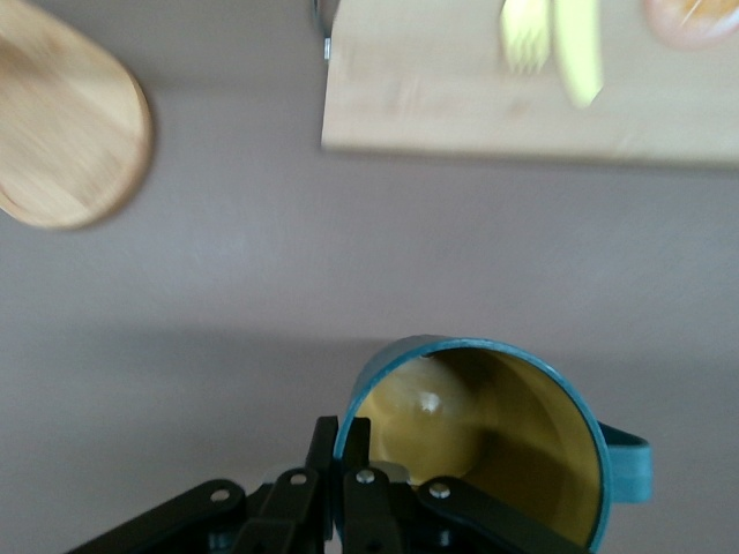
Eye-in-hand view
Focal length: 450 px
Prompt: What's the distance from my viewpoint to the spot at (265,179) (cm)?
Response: 34.4cm

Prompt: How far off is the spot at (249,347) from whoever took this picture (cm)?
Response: 33.8cm

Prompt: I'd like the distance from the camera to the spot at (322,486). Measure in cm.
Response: 11.8cm

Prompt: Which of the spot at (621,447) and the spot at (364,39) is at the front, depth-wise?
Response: the spot at (621,447)

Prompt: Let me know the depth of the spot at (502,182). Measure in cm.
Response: 31.8cm

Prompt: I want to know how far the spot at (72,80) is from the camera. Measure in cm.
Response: 35.6cm

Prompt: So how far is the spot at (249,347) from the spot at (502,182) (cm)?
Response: 22.3cm

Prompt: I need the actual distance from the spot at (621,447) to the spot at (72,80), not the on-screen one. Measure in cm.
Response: 44.3cm

